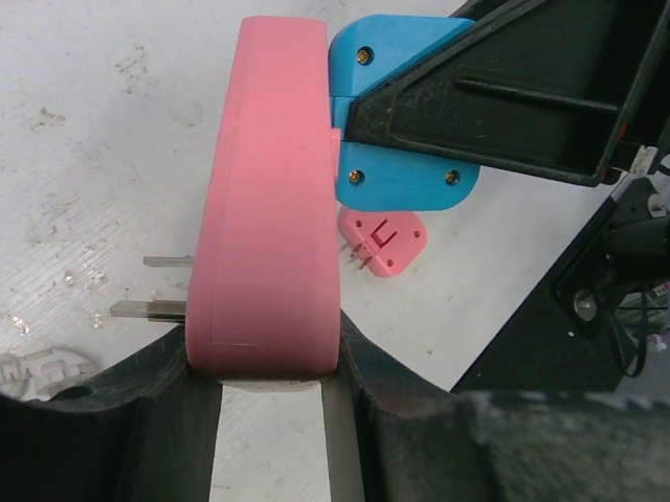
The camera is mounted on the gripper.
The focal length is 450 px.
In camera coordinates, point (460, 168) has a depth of 16.9 cm.
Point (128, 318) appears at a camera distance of 28.4 cm.
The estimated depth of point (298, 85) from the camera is 13.0 cm.
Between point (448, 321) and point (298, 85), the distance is 31.0 cm.
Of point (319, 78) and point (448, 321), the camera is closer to point (319, 78).
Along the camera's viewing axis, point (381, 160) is 16.2 cm out.
